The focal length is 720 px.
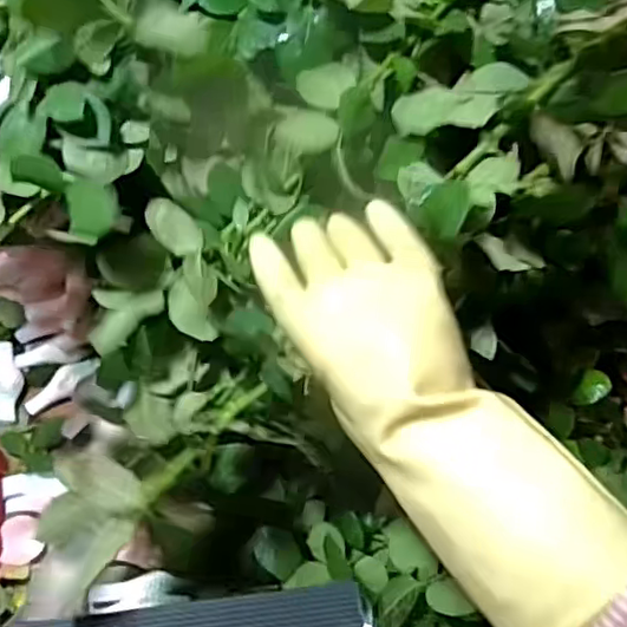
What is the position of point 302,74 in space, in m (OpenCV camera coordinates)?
(-0.008, -0.168, 0.516)

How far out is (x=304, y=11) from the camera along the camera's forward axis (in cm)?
51.5

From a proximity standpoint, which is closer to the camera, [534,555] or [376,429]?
[534,555]

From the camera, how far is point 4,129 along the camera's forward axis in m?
0.489

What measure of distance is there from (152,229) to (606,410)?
1.479 ft

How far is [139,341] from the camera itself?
0.488m

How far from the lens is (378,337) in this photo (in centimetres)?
40.2

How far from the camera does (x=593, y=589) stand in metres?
0.326

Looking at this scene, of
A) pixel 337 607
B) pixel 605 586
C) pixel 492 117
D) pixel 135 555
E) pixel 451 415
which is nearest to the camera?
pixel 605 586

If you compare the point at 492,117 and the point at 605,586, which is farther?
the point at 492,117

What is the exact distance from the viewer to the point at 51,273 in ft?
2.121

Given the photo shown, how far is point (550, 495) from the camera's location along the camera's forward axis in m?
0.343

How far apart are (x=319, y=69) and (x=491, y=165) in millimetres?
139

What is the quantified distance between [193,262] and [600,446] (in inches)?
15.08

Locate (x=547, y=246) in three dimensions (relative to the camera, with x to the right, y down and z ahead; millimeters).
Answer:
(166, -48, 521)

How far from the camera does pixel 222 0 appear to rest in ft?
1.740

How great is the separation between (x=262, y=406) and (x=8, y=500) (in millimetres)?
300

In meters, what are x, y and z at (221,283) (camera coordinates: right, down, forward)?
(-0.065, -0.020, 0.504)

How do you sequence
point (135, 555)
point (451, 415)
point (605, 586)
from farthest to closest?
1. point (135, 555)
2. point (451, 415)
3. point (605, 586)

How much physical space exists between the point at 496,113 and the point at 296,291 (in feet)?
0.624

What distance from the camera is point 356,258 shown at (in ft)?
1.411

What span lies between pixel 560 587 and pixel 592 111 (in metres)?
0.311
